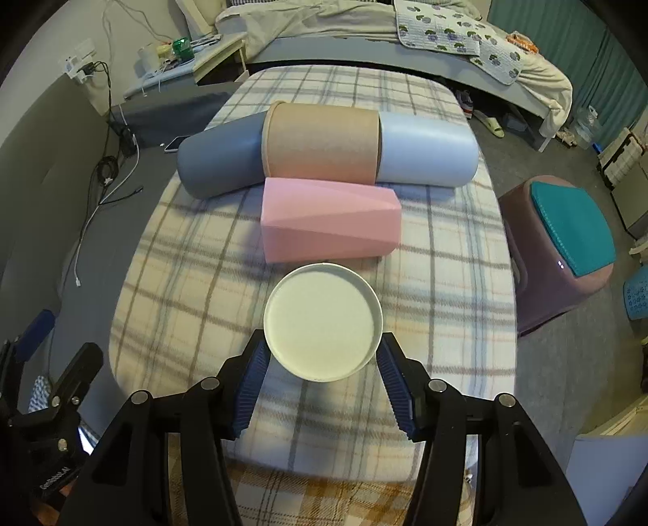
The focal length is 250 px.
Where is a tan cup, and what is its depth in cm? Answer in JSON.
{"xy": [322, 142], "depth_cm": 16.8}
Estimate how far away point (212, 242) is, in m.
0.22
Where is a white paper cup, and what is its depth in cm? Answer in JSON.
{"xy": [323, 322], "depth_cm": 10.7}
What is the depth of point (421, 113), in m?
0.30
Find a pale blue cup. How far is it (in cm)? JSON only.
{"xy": [425, 150], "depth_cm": 18.5}
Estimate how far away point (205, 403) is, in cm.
6.3
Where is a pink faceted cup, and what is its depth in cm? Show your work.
Position in the image: (330, 221)
Edge pixels: (260, 220), (401, 220)
Apparent span = 401 − 260 = 141 px
Real span ≈ 9.6 cm
Depth = focal length × real span ÷ apparent span = 250 × 9.6 ÷ 141 = 17.0 cm
